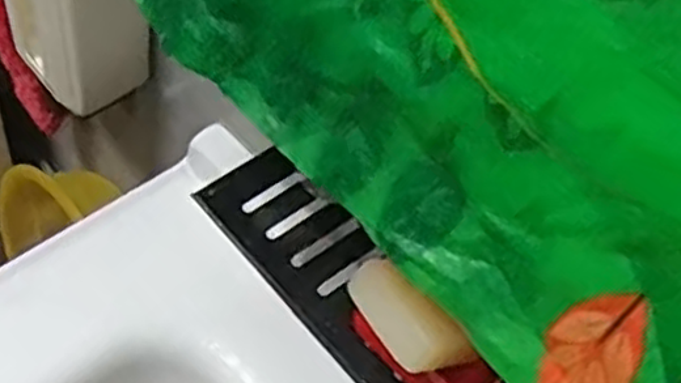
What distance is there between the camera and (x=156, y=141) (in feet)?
3.262

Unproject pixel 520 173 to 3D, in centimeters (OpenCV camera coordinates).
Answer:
(4.8, -0.5, 25.1)

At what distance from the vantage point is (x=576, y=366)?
0.259 meters

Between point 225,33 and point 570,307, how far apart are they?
0.153m

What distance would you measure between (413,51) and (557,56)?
0.163ft

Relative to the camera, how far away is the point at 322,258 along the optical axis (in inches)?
20.70

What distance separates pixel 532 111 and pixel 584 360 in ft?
0.248

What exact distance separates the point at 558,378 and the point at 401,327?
0.635 feet

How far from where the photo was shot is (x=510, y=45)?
224 millimetres

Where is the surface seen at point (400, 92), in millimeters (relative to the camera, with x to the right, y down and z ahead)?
(17, -31, 271)

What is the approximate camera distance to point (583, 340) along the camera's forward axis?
0.254m

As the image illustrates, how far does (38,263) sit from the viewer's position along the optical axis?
0.629 m

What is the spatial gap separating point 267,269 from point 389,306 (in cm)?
9.1

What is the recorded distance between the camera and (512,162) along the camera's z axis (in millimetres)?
250

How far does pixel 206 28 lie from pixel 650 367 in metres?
0.186

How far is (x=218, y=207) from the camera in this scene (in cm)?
53.1

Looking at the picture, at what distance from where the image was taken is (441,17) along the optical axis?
0.240 meters

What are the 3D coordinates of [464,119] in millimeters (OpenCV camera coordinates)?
(33, -21, 254)
